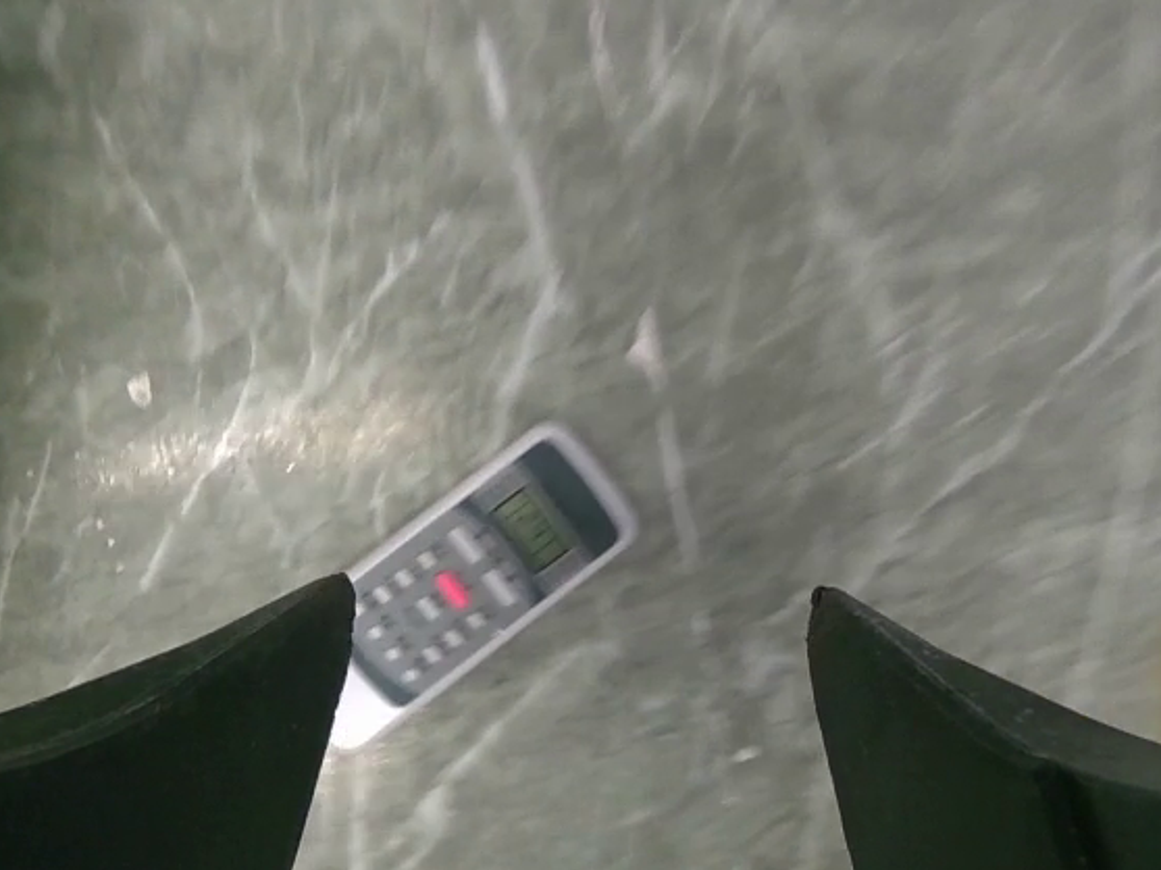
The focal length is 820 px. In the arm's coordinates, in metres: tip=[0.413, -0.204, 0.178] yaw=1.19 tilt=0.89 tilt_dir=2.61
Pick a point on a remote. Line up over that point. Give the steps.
Remote: pixel (523, 531)
Where the gripper would land: (524, 553)
Offset right in the image ≈ -0.001 m
Offset up in the image ≈ 0.007 m
Image right, in the arm's axes = (cos(yaw), sin(yaw)) = (cos(1.19), sin(1.19)) = (0.372, 0.928)
Image up, in the arm's axes = (-sin(yaw), cos(yaw)) = (-0.928, 0.372)
Move = offset right × image right + offset up × image up = -0.001 × (0.372, 0.928) + 0.007 × (-0.928, 0.372) = (-0.007, 0.002) m
Target = tip + move = (0.413, -0.204) + (-0.007, 0.002) = (0.406, -0.202) m
Distance to move = √((-0.007)² + 0.002²) = 0.007 m
Lined up before moving (within 0.02 m)? 0.007 < 0.02, so yes
